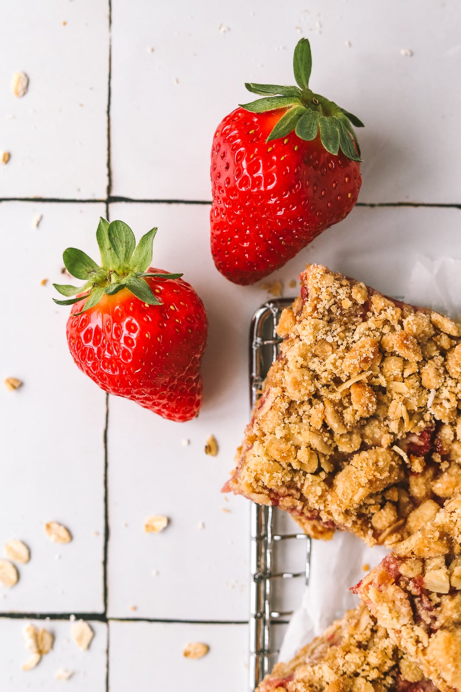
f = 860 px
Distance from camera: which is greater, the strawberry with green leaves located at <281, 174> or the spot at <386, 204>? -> The spot at <386, 204>
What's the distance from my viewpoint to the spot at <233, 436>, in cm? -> About 25.7 cm
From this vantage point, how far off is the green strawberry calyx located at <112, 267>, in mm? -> About 226 mm
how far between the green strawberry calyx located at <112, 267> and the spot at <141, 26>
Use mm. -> About 78 mm
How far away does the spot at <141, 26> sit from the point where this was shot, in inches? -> About 9.9 in
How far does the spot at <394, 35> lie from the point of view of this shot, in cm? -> About 25.3 cm
